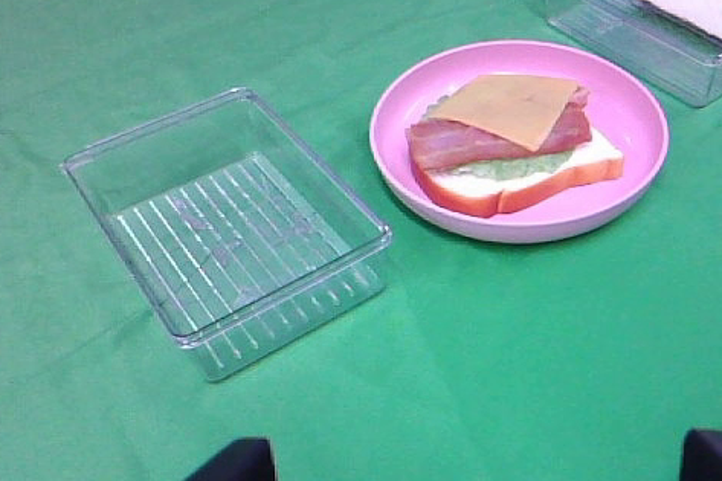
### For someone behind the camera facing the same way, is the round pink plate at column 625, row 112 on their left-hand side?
no

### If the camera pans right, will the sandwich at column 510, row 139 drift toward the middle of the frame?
yes

